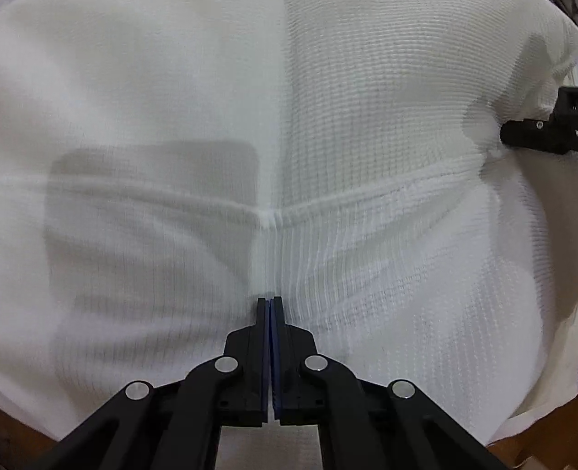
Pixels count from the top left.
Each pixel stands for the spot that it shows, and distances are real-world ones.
The estimated distance from pixel (113,84) to pixel (39,161) is 0.06 m.
The distance of pixel (340,241) from pixel (341,366) is about 0.06 m.
The depth of pixel (213,77) minus the depth of pixel (341,366) comes out to 0.04 m.
